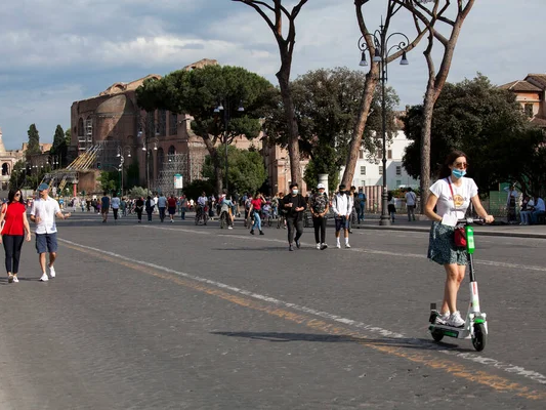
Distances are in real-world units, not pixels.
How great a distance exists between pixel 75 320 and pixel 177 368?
3.12m

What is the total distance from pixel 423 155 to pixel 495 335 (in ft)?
98.0

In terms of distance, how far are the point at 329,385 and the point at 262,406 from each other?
0.67 m

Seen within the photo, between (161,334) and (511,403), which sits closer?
(511,403)

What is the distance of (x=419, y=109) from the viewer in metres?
62.0

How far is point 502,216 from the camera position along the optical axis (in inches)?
1575

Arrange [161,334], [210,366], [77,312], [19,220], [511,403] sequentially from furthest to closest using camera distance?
[19,220] → [77,312] → [161,334] → [210,366] → [511,403]

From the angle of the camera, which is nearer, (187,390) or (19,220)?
(187,390)

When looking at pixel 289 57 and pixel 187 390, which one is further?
pixel 289 57

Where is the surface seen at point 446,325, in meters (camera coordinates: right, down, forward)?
(1.40, 0.97, 7.22)

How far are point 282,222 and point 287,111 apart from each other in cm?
488

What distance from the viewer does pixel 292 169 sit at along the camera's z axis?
38.3m

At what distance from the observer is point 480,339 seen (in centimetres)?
686

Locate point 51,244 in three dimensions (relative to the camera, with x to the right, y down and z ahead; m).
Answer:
(-3.53, 0.63, 14.24)

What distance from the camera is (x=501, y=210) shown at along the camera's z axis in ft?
134

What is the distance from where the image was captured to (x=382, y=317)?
29.6 feet

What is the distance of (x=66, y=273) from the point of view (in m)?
15.5

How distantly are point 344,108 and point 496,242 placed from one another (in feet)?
112

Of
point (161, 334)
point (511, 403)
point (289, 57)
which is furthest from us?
point (289, 57)

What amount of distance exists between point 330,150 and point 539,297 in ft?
151

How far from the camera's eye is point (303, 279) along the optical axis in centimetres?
1328

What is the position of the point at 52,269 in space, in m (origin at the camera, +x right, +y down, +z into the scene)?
(-3.60, 1.05, 14.59)

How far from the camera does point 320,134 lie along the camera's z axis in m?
57.9
